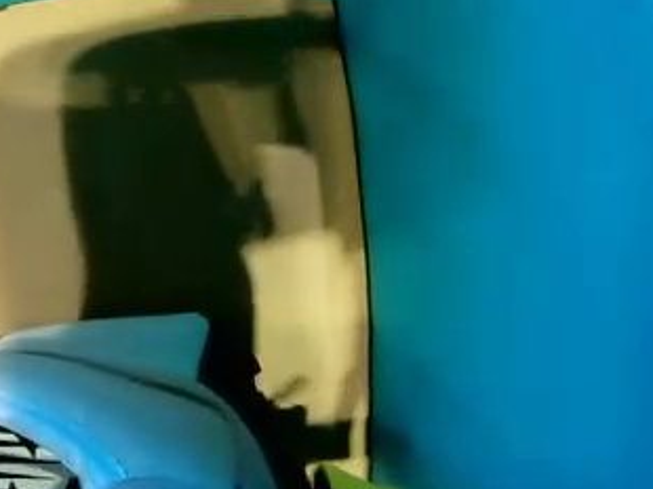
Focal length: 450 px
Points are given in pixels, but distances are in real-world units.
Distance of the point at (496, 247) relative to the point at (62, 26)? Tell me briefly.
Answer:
The distance is about 17.9 cm.
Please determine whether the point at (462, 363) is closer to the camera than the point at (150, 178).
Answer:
Yes
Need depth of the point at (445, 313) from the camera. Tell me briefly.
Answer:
About 12.3 cm from the camera.
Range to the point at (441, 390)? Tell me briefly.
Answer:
Its depth is about 12.3 cm.
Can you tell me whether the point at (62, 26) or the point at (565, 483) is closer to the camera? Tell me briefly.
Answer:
The point at (565, 483), it seems.
